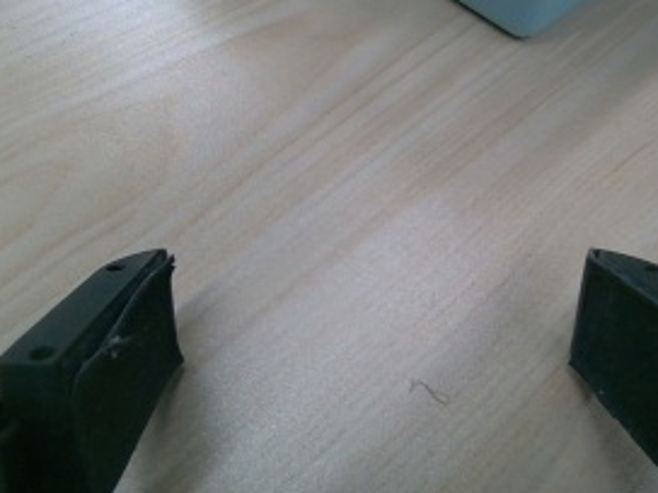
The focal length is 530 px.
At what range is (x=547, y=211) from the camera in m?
0.131

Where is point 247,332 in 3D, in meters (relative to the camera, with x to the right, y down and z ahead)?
(-0.018, 0.019, 0.115)

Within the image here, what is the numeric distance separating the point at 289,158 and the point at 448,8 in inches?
3.03

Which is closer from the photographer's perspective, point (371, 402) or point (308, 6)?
point (371, 402)

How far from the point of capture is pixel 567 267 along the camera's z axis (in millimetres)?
124

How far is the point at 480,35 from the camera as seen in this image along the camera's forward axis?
0.528 ft

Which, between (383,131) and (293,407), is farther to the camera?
(383,131)

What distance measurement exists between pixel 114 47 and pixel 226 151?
2.12 inches

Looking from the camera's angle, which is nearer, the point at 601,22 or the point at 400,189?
the point at 400,189

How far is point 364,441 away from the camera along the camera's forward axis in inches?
4.14

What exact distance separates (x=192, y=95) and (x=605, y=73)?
12.0cm

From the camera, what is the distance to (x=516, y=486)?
10.1 cm

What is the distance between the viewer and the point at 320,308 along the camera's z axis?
11.8cm

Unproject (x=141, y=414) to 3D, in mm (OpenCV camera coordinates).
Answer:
(-29, 26, 80)

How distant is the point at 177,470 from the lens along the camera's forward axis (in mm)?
102

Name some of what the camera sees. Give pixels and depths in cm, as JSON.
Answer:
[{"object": "bare wooden table", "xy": [296, 138], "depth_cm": 14.1}]

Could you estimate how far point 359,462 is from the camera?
0.338 feet

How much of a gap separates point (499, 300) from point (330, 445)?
5.0 centimetres
